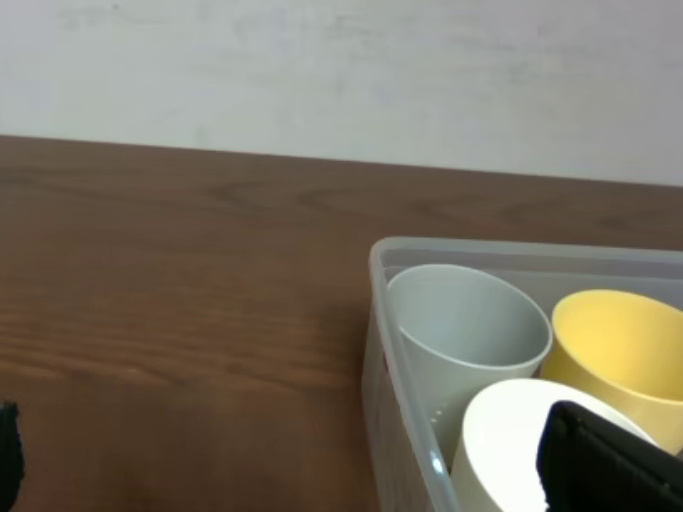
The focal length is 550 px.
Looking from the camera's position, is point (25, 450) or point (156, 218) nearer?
point (25, 450)

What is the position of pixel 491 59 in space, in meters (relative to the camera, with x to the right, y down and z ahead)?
(0.148, -0.197, 0.559)

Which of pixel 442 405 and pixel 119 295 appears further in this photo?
pixel 119 295

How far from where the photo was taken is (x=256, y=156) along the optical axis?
0.597 m

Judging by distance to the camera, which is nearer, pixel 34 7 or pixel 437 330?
pixel 437 330

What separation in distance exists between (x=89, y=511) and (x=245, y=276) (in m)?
0.203

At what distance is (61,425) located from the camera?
0.275 metres

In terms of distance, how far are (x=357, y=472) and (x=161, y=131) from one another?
41.9 centimetres

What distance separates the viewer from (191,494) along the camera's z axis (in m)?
0.257

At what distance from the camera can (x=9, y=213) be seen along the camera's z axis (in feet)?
1.423

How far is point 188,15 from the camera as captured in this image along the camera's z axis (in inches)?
19.73

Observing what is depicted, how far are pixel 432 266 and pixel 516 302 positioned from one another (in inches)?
1.74

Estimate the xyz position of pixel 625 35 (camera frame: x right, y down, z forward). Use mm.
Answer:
(276, -217, 563)

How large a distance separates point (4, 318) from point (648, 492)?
36.4 centimetres

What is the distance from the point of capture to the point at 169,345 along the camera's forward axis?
1.108 feet

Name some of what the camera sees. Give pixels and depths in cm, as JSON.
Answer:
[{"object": "container", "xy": [404, 372], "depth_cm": 21.5}, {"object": "pale wall", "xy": [270, 37], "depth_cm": 52.1}, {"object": "grey cup", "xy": [466, 330], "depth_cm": 30.6}]

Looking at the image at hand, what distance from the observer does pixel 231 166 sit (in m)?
0.568

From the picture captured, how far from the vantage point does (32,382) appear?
0.293m
